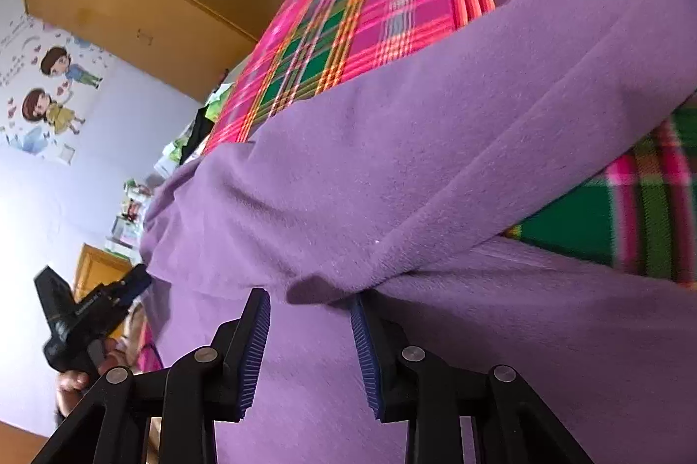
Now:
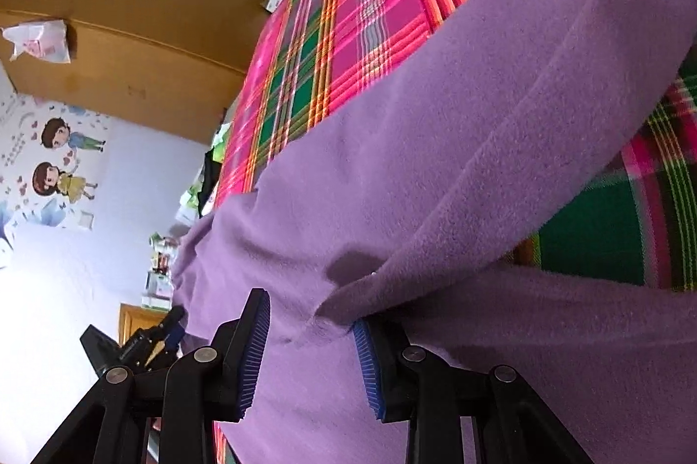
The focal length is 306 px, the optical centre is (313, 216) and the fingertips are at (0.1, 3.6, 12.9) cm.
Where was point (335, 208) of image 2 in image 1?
[334, 168]
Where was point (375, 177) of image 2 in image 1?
[380, 146]
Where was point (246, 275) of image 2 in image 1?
[229, 220]
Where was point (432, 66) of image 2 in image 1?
[451, 59]
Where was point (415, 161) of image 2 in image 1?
[422, 138]
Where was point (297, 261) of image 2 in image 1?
[287, 213]
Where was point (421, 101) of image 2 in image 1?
[436, 87]
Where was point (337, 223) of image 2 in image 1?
[333, 182]
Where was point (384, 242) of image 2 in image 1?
[380, 205]
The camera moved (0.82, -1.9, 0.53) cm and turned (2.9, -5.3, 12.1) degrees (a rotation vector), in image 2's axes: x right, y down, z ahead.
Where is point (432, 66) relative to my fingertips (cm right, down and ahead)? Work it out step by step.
Match in image 1: (451, 59)
Lens distortion: too large to triangulate
Depth by eye ≈ 10.9 cm
Right of the camera ≈ 4.9 cm
Down from the camera ≈ -6.2 cm
Offset = (right, down, depth) − fingertips = (4.9, -6.2, 10.9) − (0.1, 3.6, 12.9) = (4.8, -9.8, -2.0) cm
Would the fingertips close on that exact spot? no
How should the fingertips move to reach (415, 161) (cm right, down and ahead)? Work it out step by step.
Match in image 1: (422, 138)
Lens distortion: too large to triangulate
Depth by eye ≈ 11.6 cm
Right of the camera ≈ 4.1 cm
Down from the camera ≈ -2.2 cm
Offset = (right, down, depth) − fingertips = (4.1, -2.2, 11.6) − (0.1, 3.6, 12.9) = (4.0, -5.8, -1.3) cm
Would the fingertips close on that exact spot? no
